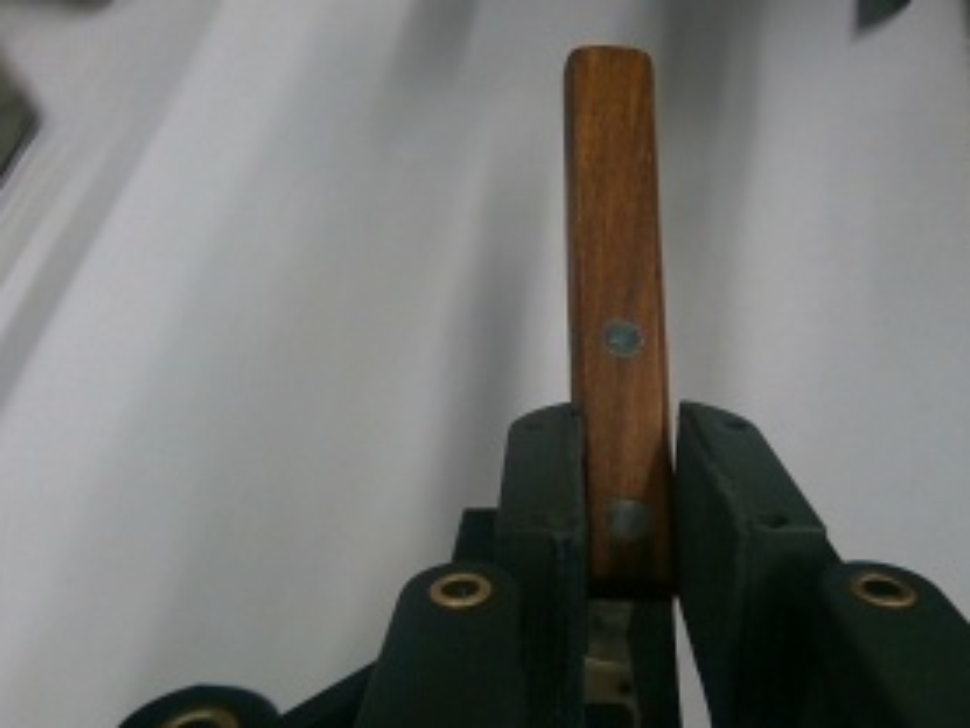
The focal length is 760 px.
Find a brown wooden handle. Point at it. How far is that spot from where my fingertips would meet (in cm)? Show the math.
Where the fingertips would meet: at (626, 463), depth ≈ 11.2 cm
Brown wooden handle: at (614, 302), depth ≈ 9.8 cm
Forward = object depth − fingertip depth = 9.8 − 11.2 = -1.4 cm
Right of the fingertips ≈ -0.3 cm
Down from the fingertips ≈ -2.2 cm
Straight-line distance = √(forward² + right² + down²) = √((-1.4)² + (-0.3)² + (-2.2)²) = 2.6 cm
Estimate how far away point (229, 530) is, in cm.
15.9
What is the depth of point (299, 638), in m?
0.150
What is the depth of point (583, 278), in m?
0.099
